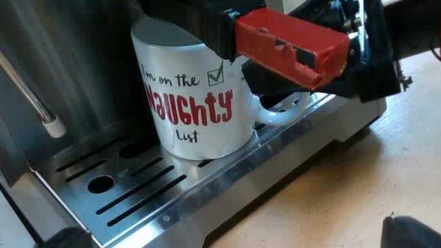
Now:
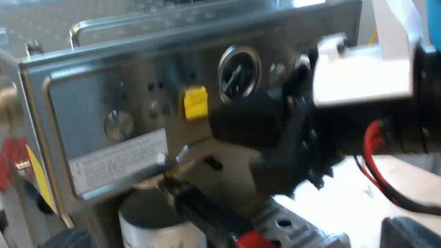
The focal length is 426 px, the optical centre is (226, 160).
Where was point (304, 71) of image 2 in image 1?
out of view
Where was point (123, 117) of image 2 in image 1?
out of view
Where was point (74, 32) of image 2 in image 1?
out of view
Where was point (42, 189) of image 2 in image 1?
out of view
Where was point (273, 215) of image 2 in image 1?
hidden
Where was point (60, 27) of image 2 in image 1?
out of view
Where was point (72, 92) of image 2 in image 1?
out of view
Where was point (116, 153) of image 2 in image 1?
out of view
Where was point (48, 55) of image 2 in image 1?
out of view
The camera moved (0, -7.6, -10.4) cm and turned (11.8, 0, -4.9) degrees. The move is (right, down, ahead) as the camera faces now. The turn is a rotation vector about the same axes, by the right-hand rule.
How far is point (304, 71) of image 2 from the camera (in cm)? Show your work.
Same point in image 1: out of view, so can't triangulate
Estimated depth ≈ 27.1 cm
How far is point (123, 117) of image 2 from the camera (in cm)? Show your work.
Same point in image 1: out of view, so can't triangulate
Estimated depth ≈ 27.5 cm
